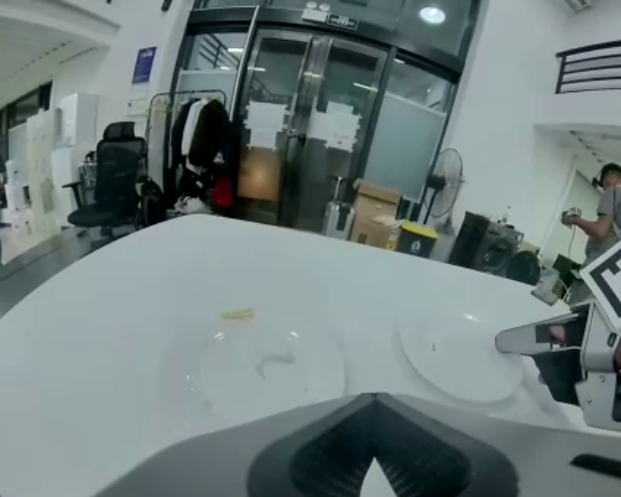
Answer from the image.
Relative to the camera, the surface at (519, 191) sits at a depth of 2206 millimetres.
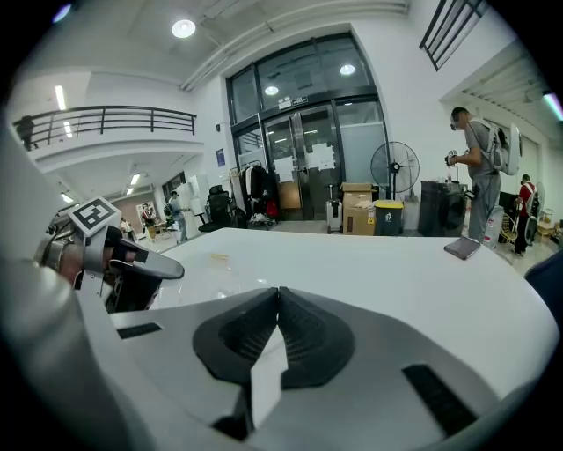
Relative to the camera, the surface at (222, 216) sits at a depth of 2400 millimetres.
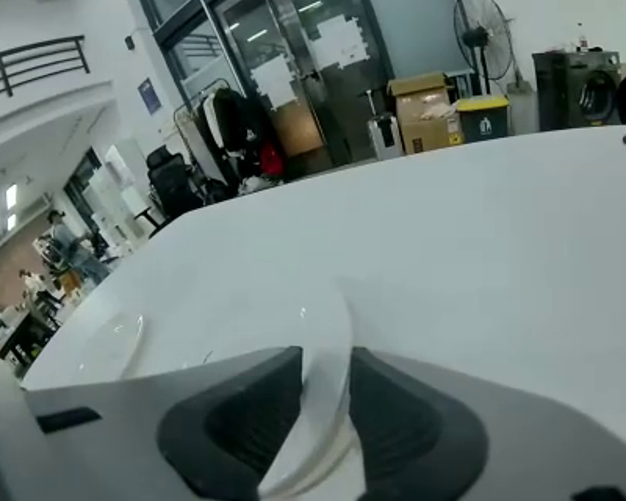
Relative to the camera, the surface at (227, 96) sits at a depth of 2204 millimetres.
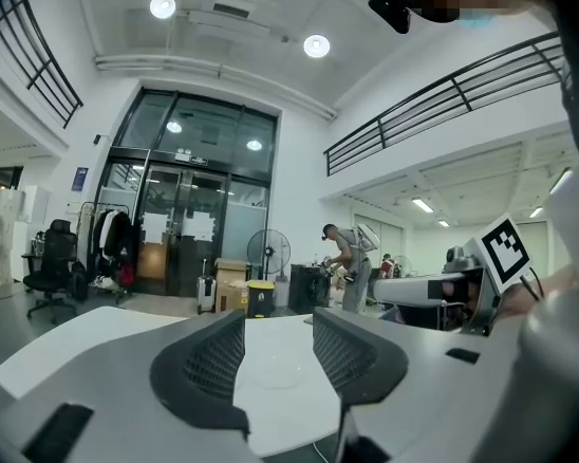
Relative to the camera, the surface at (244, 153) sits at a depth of 3352 millimetres.
